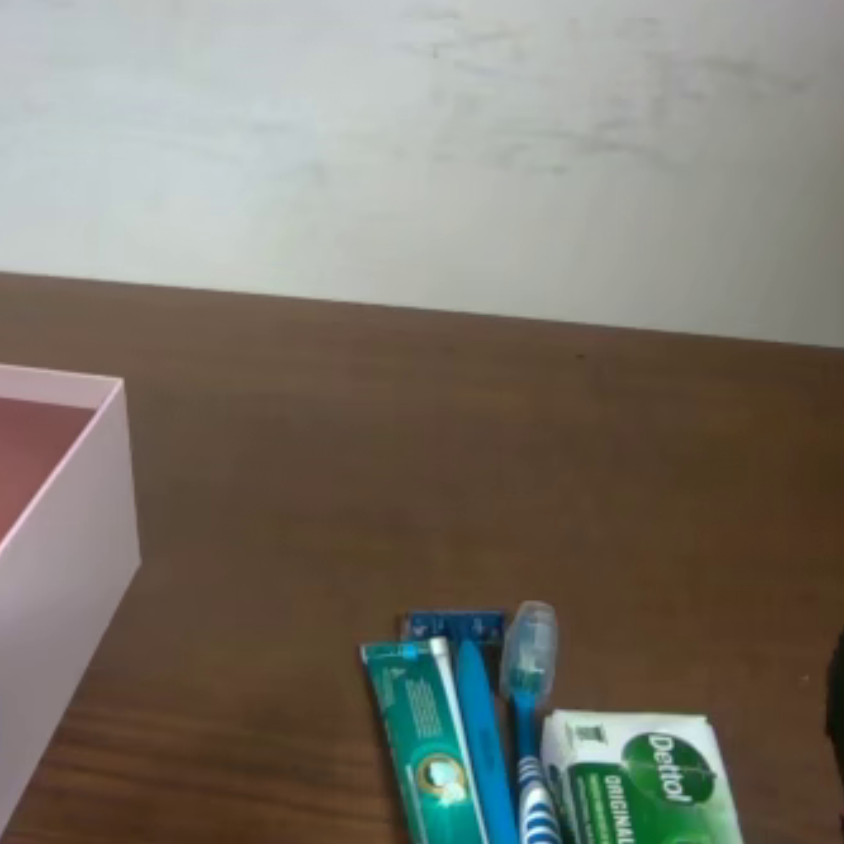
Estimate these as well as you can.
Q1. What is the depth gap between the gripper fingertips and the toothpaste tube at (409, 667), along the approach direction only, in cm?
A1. about 16.4 centimeters

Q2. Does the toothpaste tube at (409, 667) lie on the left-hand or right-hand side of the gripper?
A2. right

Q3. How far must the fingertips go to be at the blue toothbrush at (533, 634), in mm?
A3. about 228 millimeters

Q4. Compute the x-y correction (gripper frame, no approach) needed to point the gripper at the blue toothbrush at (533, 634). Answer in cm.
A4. right 6.2 centimeters / down 13.9 centimeters

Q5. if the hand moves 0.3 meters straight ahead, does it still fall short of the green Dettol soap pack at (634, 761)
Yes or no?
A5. no

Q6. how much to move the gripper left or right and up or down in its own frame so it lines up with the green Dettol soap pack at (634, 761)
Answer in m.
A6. right 0.082 meters / down 0.137 meters

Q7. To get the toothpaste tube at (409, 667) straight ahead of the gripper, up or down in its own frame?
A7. down

